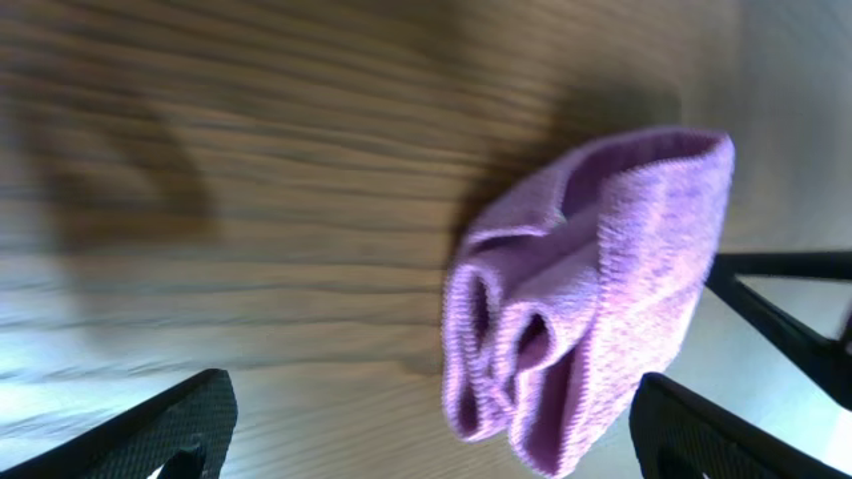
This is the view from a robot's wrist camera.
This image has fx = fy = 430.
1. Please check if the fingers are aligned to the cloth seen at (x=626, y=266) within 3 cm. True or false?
False.
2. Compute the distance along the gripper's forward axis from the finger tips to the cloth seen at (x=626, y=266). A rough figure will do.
Approx. 6 cm.
